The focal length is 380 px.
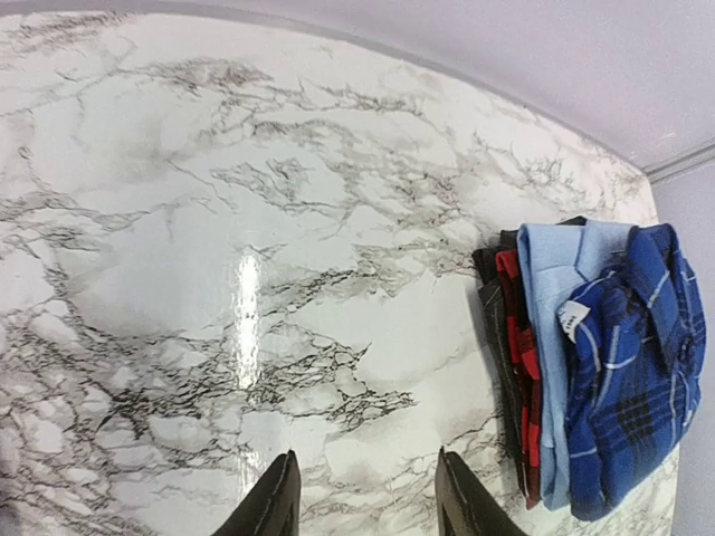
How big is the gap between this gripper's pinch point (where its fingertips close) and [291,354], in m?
0.153

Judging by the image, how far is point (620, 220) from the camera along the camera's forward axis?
459 millimetres

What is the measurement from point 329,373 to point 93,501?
0.183 m

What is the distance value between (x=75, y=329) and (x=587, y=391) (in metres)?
0.336

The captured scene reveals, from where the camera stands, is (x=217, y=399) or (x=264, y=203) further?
(x=264, y=203)

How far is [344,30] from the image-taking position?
31.6 cm

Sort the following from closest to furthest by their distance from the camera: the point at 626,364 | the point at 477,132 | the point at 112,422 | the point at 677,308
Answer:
the point at 112,422 < the point at 626,364 < the point at 677,308 < the point at 477,132

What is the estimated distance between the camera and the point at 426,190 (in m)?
0.312

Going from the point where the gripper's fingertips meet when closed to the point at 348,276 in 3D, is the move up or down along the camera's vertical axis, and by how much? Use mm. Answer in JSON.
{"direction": "up", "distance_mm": 52}

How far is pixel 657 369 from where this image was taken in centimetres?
23.8

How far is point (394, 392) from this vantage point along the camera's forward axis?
10.30 inches

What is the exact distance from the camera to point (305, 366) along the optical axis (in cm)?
24.0

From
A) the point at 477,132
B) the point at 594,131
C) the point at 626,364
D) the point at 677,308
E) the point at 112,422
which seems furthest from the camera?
the point at 594,131

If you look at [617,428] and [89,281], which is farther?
[617,428]

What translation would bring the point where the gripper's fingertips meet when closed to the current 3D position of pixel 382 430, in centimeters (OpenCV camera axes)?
(1.2, 5.7, 15.9)

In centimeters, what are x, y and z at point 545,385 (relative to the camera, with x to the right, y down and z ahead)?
(13.3, 8.1, 24.7)

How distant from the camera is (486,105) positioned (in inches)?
14.82

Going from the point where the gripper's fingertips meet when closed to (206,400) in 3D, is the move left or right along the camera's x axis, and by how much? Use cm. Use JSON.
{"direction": "left", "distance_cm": 9.8}

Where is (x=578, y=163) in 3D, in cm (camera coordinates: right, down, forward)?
(28.7, -15.0, 43.6)

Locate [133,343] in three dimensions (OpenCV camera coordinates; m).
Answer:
(-0.141, 0.041, 0.198)

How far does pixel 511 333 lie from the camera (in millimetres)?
281

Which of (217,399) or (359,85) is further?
(359,85)

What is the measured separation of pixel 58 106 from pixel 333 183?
8.92 inches

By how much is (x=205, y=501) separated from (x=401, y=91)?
0.370m

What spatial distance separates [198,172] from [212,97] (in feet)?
0.218

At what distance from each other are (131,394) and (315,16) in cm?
35.0

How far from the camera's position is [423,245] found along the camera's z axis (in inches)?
11.76
